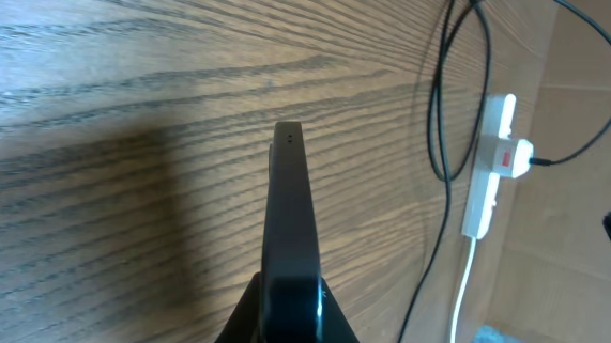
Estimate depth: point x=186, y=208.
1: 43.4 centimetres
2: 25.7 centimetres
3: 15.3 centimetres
3
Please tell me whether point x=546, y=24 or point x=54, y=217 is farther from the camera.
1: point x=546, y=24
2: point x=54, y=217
1
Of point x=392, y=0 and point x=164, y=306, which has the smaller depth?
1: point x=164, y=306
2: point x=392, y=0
1
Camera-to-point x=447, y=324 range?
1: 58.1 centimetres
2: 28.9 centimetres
1
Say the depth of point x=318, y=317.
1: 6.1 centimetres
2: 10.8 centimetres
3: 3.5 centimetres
1
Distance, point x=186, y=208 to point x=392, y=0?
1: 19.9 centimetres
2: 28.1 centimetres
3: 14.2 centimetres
1
